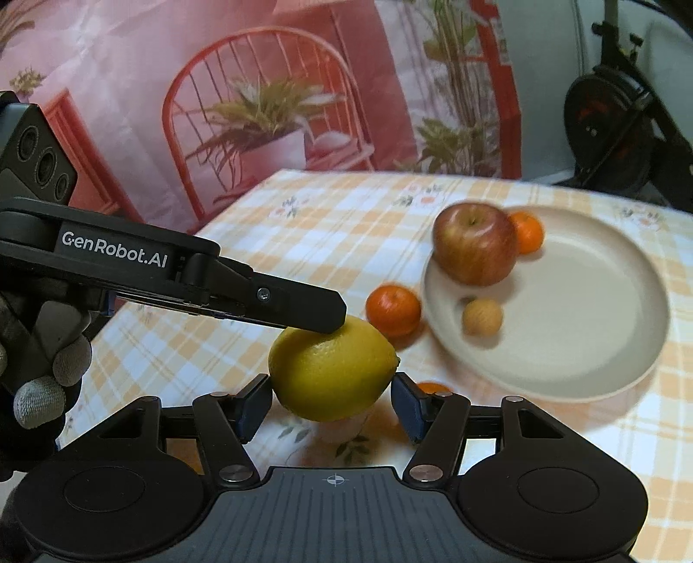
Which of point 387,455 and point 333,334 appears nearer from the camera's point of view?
point 333,334

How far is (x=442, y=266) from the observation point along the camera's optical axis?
22.9cm

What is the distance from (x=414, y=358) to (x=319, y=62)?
62.3 centimetres

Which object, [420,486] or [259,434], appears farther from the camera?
[259,434]

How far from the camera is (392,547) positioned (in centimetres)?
3.9

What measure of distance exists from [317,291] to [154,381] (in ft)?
0.795

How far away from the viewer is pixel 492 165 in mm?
795

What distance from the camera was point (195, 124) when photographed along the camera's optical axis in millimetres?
529

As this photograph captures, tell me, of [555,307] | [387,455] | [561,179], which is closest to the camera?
[387,455]

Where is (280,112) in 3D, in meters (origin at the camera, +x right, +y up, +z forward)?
(-0.107, 0.388, 0.572)

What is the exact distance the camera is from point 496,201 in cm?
31.9

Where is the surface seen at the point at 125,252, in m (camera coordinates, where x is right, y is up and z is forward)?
(-0.059, 0.014, 0.077)

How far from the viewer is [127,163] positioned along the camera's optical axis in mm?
513

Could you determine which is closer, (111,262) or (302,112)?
(111,262)

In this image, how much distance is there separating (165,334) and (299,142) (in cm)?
49.0

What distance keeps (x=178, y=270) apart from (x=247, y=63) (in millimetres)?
618

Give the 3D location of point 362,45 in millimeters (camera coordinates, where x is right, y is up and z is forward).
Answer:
(64, 550, 527)

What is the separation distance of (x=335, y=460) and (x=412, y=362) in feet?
0.274

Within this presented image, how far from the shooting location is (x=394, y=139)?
0.691 m

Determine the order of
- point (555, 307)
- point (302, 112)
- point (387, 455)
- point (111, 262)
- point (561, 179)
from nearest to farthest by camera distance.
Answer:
1. point (111, 262)
2. point (387, 455)
3. point (555, 307)
4. point (302, 112)
5. point (561, 179)

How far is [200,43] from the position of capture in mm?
426

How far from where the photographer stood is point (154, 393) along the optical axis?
27.2cm

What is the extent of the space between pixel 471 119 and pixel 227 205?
65.7 cm
